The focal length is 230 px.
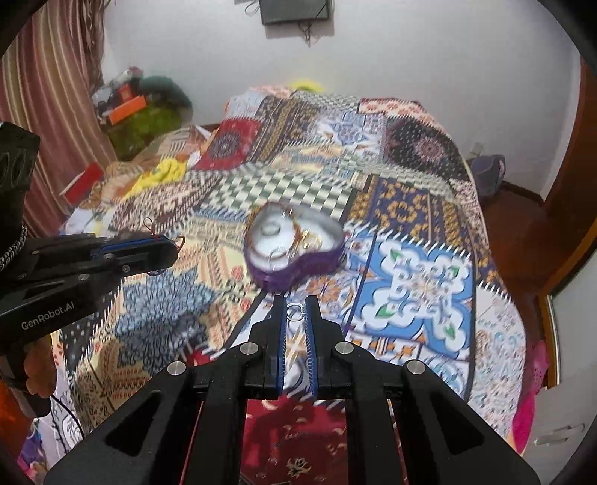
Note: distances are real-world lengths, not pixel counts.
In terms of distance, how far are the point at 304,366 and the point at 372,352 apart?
0.054 m

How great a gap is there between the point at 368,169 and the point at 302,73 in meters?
1.181

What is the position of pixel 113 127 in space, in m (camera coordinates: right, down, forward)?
(-1.324, -0.844, 1.123)

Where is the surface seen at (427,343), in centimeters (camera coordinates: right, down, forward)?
(11.1, 8.5, 16.2)

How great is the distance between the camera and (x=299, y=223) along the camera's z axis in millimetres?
250

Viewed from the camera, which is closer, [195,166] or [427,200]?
[427,200]

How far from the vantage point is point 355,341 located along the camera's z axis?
17.2 centimetres

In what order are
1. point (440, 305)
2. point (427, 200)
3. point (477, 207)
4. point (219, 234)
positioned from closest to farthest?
point (440, 305) < point (219, 234) < point (427, 200) < point (477, 207)

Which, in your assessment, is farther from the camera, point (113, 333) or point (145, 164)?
point (145, 164)

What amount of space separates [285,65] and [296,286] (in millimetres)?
1474

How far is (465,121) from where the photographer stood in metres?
1.070

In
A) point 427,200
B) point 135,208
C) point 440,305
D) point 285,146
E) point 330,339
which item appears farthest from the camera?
point 285,146

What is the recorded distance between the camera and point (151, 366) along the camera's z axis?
0.157 m

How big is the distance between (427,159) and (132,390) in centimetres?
72.1

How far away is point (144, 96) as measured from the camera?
1086 mm

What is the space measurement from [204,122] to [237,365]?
6.339 feet

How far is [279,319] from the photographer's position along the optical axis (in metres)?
0.097

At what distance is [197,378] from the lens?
0.063m

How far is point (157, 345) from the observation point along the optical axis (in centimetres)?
17.3

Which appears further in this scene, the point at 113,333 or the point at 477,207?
the point at 477,207

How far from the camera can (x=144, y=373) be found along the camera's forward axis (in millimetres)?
149

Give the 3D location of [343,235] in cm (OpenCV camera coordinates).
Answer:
(4.4, -0.7, 22.6)

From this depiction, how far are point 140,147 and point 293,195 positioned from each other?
1583 mm
